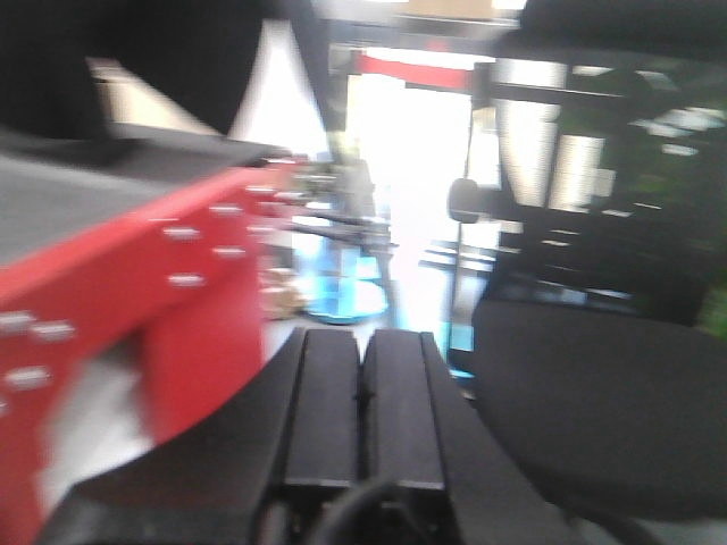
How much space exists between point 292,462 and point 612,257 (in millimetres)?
1170

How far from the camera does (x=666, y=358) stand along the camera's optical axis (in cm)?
96.5

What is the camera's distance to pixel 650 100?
3.317 ft

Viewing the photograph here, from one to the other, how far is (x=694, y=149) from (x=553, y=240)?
293 millimetres

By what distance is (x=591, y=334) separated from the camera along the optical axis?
1.029m

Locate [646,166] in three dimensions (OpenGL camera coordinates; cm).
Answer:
(55.6, 15.3, -106.4)

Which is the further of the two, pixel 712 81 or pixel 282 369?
pixel 712 81

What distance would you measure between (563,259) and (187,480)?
1166mm

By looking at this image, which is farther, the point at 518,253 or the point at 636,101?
the point at 518,253

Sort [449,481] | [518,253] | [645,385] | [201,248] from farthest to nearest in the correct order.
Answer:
[518,253] → [645,385] → [201,248] → [449,481]

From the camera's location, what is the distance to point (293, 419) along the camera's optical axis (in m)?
0.085

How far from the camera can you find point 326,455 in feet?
0.255

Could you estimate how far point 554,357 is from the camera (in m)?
0.921

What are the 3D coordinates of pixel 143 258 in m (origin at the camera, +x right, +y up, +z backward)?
(-0.189, -0.010, -0.504)

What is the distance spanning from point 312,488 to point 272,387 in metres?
0.024

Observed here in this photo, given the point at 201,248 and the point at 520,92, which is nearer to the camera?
the point at 201,248

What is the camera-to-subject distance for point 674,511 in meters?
0.702

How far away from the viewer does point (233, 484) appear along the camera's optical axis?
0.211 feet

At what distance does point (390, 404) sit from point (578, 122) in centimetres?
110.8

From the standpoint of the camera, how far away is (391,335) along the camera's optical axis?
0.112 metres

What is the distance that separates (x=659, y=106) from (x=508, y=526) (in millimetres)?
1125

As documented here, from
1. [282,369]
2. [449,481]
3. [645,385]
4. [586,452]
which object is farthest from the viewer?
[645,385]

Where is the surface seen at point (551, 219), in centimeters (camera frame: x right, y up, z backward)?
(39.8, 5.5, -112.5)
